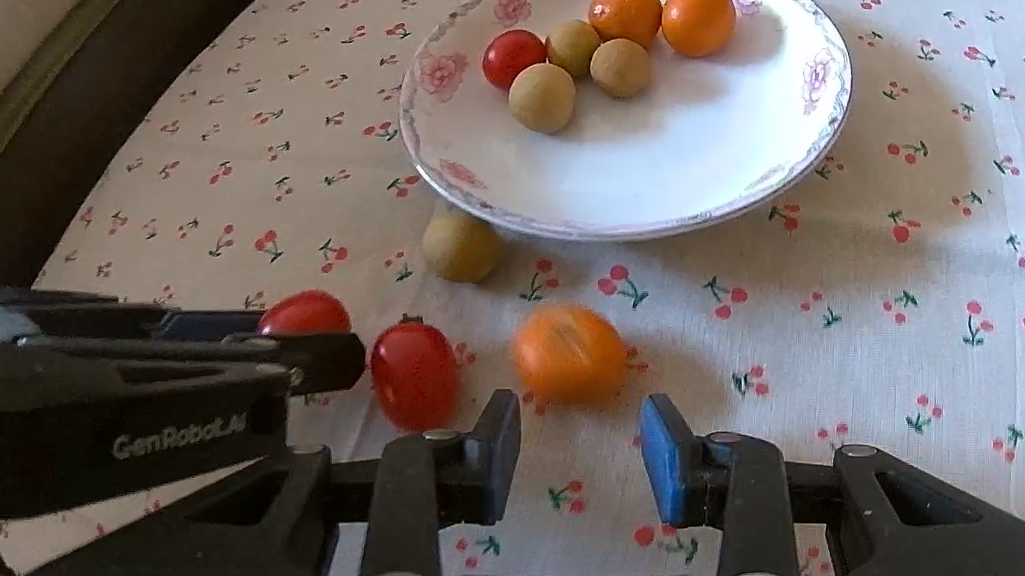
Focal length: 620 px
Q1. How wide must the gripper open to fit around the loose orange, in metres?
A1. 0.036 meters.

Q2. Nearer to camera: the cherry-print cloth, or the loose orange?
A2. The loose orange.

